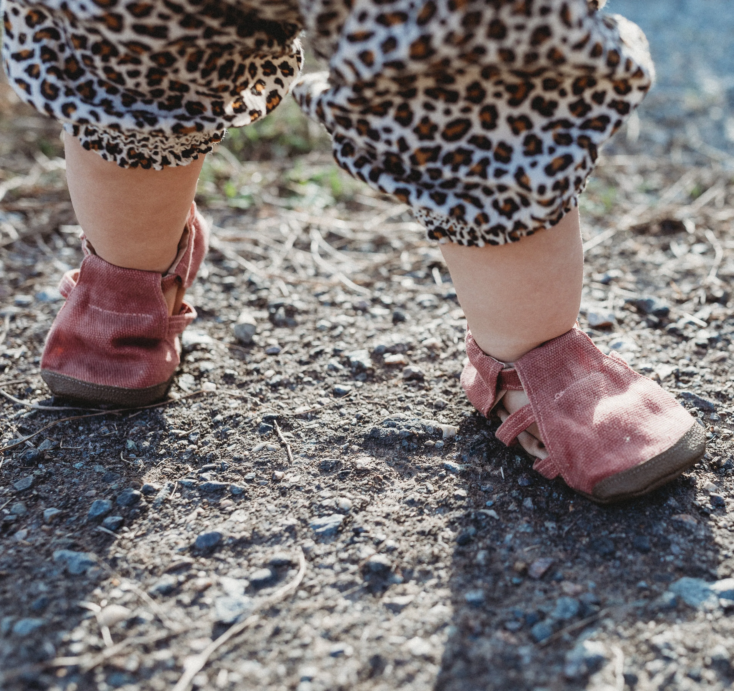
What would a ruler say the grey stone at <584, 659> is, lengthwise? About 1.9 centimetres, I think.
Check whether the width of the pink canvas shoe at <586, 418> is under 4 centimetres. no
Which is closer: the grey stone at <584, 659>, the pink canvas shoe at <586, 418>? Going with the grey stone.
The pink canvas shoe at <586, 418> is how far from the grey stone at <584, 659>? Roughly 11.8 centimetres.
